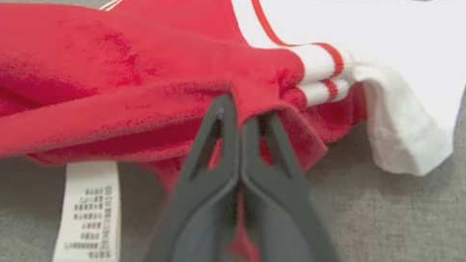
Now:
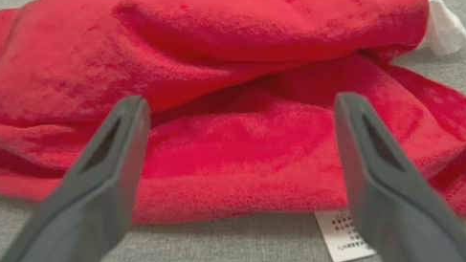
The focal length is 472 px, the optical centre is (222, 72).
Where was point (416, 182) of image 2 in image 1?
on the gripper
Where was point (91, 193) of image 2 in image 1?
on the gripper
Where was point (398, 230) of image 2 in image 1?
on the gripper
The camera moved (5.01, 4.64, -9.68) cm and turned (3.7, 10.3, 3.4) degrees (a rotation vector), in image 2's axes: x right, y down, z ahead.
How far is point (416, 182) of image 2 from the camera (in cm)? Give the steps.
Match in image 1: it moves with the camera, so can't triangulate
Depth ≈ 8.2 cm
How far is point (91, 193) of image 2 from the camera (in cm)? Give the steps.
Match in image 1: it moves with the camera, so can't triangulate
Depth ≈ 8.1 cm
